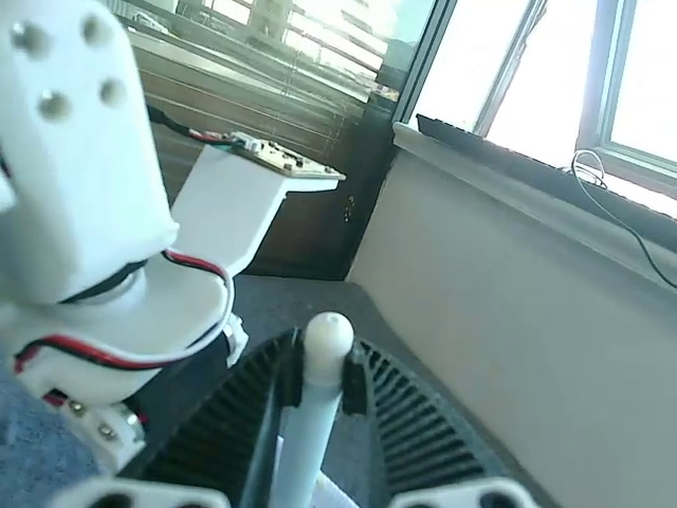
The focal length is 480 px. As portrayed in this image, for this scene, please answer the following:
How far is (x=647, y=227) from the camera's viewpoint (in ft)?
1.425

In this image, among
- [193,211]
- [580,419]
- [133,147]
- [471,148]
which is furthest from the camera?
[471,148]

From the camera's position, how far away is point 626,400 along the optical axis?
1.506 feet

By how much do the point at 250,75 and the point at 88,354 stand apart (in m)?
0.620

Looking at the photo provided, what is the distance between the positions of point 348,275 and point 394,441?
77.2cm

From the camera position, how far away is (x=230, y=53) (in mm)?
645

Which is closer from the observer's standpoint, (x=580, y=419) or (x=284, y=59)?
(x=580, y=419)

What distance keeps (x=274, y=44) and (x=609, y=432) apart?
62.2 centimetres

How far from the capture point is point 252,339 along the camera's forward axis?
0.566 metres

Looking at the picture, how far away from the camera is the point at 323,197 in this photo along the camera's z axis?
31.13 inches

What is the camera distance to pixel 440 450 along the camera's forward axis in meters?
0.087

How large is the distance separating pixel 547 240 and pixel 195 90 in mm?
488

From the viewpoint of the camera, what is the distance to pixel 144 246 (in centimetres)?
11.1

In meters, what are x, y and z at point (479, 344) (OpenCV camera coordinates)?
(0.162, 0.114, 0.602)

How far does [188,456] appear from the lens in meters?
0.082

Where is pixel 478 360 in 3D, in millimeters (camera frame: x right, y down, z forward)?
(160, 133, 600)

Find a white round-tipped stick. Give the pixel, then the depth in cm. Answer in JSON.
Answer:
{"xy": [316, 413], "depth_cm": 12.4}

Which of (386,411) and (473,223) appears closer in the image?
(386,411)
